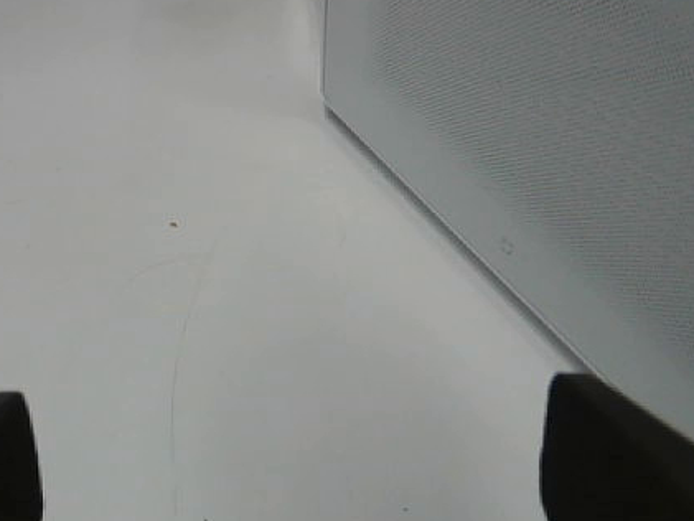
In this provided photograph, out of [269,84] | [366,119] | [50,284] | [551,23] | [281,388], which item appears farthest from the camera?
[269,84]

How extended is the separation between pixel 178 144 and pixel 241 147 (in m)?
0.04

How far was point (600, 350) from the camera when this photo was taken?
41.5 cm

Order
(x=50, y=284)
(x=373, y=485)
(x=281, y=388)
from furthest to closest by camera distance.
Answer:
(x=50, y=284) → (x=281, y=388) → (x=373, y=485)

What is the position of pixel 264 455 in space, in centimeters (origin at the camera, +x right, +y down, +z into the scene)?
(-4.0, 9.5, 39.6)

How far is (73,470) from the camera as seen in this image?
0.39 m

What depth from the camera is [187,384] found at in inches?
16.52

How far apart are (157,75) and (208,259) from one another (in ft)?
0.60

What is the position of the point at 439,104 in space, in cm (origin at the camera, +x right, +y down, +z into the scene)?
(4.9, -8.4, 44.2)

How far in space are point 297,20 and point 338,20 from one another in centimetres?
15.4

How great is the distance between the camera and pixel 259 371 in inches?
16.81

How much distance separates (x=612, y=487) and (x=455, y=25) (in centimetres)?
33.2

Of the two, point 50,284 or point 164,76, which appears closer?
point 50,284

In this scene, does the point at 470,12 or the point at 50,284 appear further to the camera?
the point at 50,284

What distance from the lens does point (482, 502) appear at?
0.39 m

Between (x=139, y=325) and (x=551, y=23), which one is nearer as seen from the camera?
(x=551, y=23)

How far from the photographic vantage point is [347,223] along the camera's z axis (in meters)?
0.50

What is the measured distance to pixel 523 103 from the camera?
0.39 m

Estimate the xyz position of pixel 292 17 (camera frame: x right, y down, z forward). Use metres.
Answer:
(-0.043, -0.191, 0.638)

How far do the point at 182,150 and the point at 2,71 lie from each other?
16.3cm

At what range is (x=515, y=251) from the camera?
441mm

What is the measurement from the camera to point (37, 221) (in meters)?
0.49

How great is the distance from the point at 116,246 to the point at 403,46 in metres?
0.20
